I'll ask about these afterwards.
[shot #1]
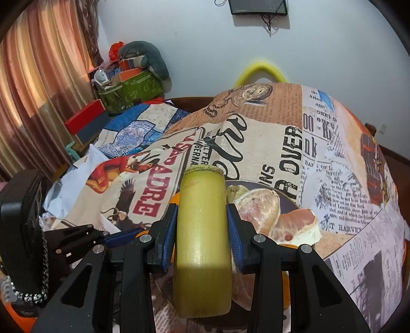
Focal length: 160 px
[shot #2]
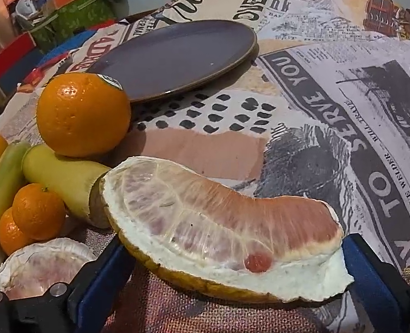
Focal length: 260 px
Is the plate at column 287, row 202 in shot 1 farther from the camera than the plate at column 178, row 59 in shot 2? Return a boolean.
False
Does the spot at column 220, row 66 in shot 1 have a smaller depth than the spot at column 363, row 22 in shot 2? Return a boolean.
False
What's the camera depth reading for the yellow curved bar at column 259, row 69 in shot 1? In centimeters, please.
100.7
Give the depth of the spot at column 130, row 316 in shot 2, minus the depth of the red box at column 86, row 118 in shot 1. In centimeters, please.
-64.6
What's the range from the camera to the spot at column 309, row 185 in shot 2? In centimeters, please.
12.5
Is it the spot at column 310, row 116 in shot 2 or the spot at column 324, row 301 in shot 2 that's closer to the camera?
spot at column 324, row 301 in shot 2
